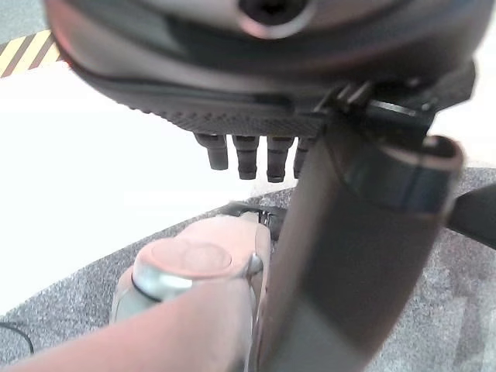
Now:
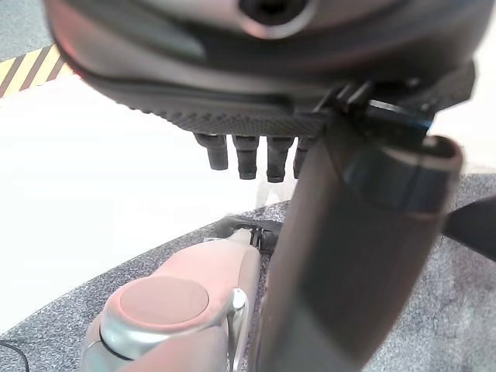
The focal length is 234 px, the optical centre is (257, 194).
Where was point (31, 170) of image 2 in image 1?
[37, 150]
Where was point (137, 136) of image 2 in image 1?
[146, 121]
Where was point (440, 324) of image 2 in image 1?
[436, 311]
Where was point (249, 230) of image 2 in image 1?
[256, 213]
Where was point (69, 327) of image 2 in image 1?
[70, 309]
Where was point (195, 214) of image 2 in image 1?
[201, 199]
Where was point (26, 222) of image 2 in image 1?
[30, 203]
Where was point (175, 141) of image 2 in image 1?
hidden
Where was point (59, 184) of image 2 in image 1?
[65, 166]
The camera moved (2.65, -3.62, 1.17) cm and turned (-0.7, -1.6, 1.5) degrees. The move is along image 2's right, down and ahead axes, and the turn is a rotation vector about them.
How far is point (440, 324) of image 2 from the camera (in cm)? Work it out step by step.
In image 1: (436, 311)
Lens distortion: small
Corrected for the turn = (436, 311) rotated by (0.7, 1.6, -1.5) degrees = (449, 305)
Disparity in y = 305 - 324 = -19 px
Pixels from centre = 305 - 194 = 111 px
Depth = (focal length * move down - pixels from centre * move ahead) / disparity = (234 * (-3.62) - 111 * 1.17) / (-19) = (-847.08 - 129.87) / (-19) = -976.95 / (-19) = 51.4 cm
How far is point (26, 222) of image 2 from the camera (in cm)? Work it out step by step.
In image 1: (30, 203)
Lens distortion: small
Corrected for the turn = (30, 203) rotated by (0.7, 1.6, -1.5) degrees = (43, 206)
Disparity in x = 43 - 26 = 17 px
Pixels from centre = 43 - 257 = -214 px
Depth = (focal length * move right - pixels from centre * move ahead) / disparity = (234 * 2.65 - (-214) * 1.17) / 17 = (620.1 - (-250.38)) / 17 = 870.48 / 17 = 51.2 cm
